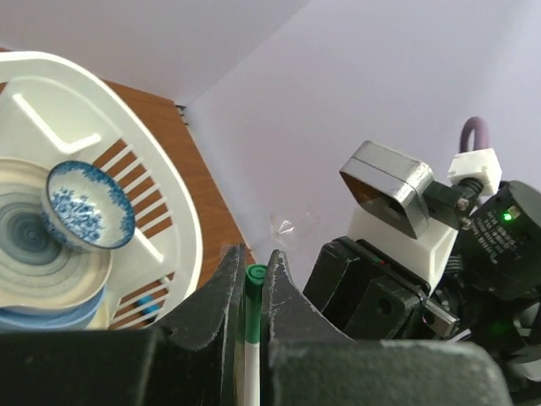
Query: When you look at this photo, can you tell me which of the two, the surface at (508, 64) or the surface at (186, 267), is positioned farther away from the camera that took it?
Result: The surface at (508, 64).
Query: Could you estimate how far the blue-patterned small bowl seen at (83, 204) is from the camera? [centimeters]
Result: 47.9 centimeters.
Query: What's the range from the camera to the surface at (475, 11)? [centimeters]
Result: 74.0 centimeters.
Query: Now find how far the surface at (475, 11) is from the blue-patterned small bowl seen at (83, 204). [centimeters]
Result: 81.1 centimeters.
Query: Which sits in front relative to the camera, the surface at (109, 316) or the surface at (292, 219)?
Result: The surface at (109, 316).
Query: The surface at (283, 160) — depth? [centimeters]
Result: 93.6 centimeters.
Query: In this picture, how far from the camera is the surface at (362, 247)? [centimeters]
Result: 21.0 centimeters.
